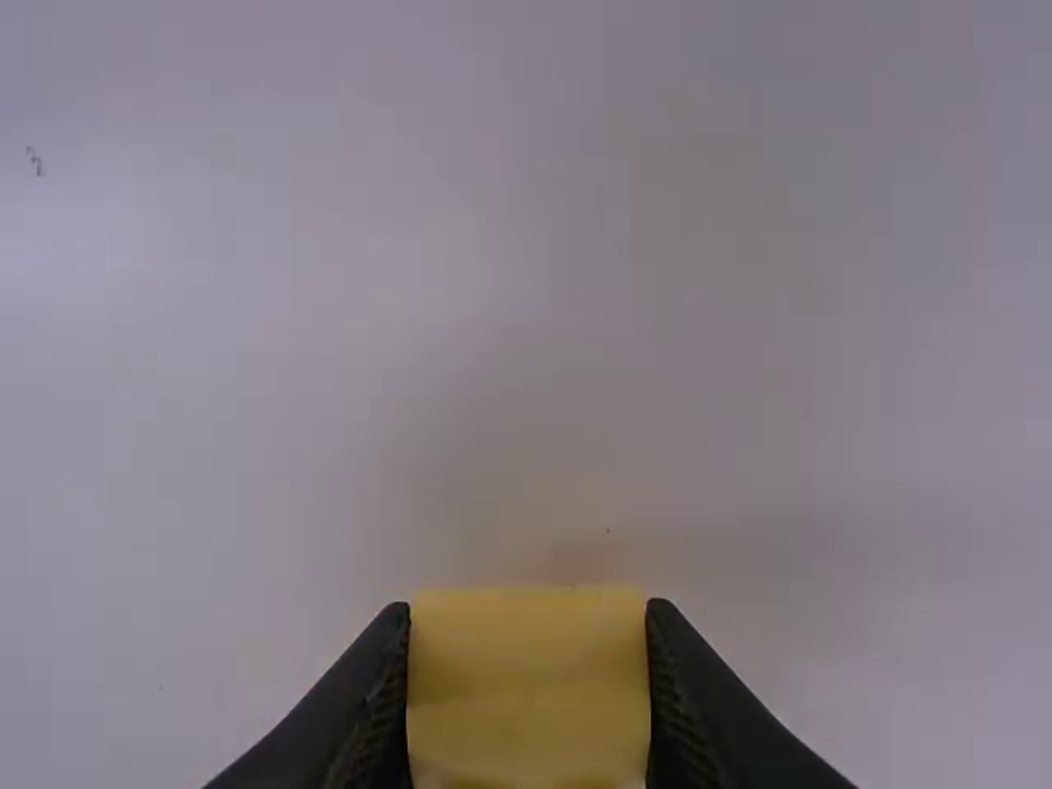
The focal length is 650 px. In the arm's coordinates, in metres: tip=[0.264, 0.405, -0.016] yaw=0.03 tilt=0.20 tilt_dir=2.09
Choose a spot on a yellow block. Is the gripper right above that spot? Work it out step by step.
Yellow block: pixel (526, 692)
Going straight down, the gripper lands at: (532, 638)
Offset right in the image: about 0.001 m
Offset up in the image: about 0.001 m
Image right, in the arm's axes = (cos(yaw), sin(yaw)) = (cos(0.03), sin(0.03)) = (1.000, 0.030)
Image up, in the arm's axes = (-sin(yaw), cos(yaw)) = (-0.030, 1.000)
Move = offset right * image right + offset up * image up = 0.001 * (1.000, 0.030) + 0.001 * (-0.030, 1.000) = (0.001, 0.001) m
Goal = tip + move = (0.264, 0.405) + (0.001, 0.001) = (0.265, 0.406) m
Distance to move = sqrt(0.001^2 + 0.001^2) = 0.001 m
Lined up (within 0.02 m)? 0.001 < 0.02, so yes
